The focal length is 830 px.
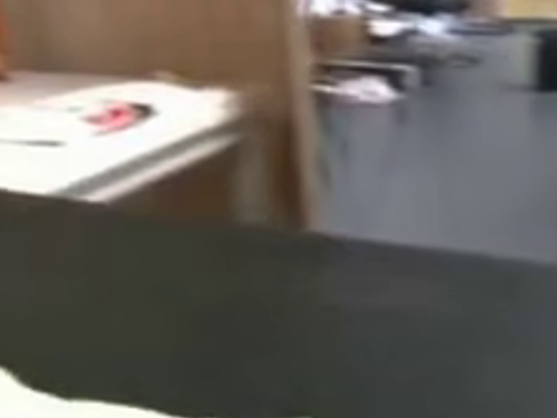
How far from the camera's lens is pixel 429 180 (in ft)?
11.62

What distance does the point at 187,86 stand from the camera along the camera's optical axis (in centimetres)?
126.5

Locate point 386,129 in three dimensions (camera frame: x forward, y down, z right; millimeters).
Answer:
(4368, -405, 572)

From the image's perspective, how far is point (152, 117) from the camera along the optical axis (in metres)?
1.12

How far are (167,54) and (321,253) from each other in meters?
1.06

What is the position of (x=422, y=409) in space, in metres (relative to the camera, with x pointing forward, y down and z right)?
(0.428, 0.106, 0.077)

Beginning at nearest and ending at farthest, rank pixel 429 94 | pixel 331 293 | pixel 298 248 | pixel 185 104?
pixel 331 293, pixel 298 248, pixel 185 104, pixel 429 94

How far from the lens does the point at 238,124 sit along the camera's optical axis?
1.25 meters

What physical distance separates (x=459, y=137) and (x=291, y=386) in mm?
3868

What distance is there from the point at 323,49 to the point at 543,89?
4.672 ft

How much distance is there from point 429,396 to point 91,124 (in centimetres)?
72.9

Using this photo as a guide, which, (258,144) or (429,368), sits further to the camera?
(258,144)

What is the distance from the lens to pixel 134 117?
1.10 meters

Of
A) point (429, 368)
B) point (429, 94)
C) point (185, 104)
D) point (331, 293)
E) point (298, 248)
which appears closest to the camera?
point (429, 368)

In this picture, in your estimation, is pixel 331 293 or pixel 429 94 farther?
pixel 429 94

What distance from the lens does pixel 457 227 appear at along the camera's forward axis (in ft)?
9.82

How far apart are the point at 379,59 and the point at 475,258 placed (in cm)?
517.4

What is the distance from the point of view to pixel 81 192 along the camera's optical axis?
961 millimetres

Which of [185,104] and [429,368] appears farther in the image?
[185,104]

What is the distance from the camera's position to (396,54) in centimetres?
588.5

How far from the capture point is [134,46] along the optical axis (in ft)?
5.38

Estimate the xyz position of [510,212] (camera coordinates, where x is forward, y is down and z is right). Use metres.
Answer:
(3.098, 0.016, 0.878)

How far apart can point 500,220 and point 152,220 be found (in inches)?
97.02
